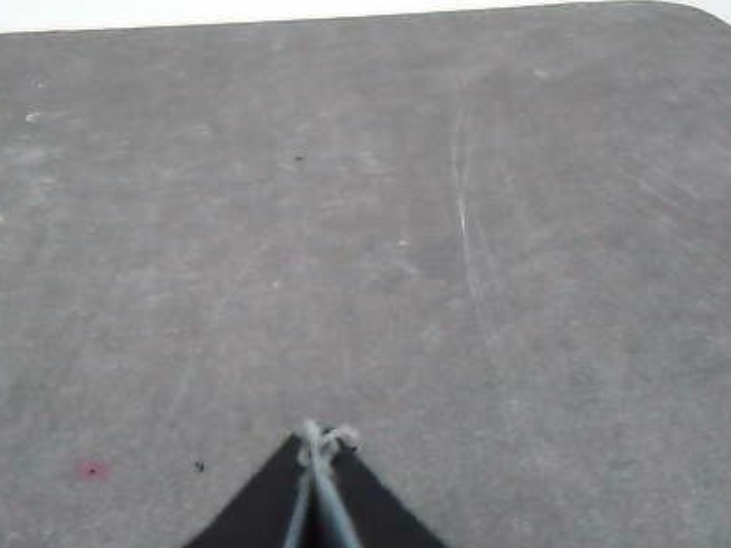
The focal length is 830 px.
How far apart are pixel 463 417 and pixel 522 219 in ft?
0.513

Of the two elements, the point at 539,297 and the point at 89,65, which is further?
the point at 89,65

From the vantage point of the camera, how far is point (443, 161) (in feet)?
1.616

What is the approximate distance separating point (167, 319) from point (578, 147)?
27.9 cm

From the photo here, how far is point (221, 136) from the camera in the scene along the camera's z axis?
1.706 feet

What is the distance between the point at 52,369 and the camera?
325mm

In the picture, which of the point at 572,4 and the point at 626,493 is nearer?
the point at 626,493

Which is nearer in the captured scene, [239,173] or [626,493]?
[626,493]

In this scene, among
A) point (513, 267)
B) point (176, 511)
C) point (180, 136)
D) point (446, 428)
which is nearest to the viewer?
point (176, 511)

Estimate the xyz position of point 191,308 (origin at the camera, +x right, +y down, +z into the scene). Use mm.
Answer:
(-77, 15, 364)

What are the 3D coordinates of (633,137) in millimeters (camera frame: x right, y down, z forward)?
(164, -83, 524)

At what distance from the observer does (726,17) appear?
796mm

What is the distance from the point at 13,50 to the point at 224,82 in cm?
18.9

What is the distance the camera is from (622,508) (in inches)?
10.85

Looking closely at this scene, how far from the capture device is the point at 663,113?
556 mm

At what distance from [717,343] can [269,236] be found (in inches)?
8.21

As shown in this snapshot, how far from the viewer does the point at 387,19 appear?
0.734 metres

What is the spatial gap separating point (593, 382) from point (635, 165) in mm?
205

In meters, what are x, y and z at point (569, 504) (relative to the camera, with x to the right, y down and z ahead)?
(0.066, 0.076, 0.276)

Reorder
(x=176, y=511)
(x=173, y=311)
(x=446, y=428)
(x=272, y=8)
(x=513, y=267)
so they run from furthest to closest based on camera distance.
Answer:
(x=272, y=8), (x=513, y=267), (x=173, y=311), (x=446, y=428), (x=176, y=511)

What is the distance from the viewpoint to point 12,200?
17.42 inches

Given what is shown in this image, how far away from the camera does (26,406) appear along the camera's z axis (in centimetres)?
30.7

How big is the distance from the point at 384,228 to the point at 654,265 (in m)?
0.130
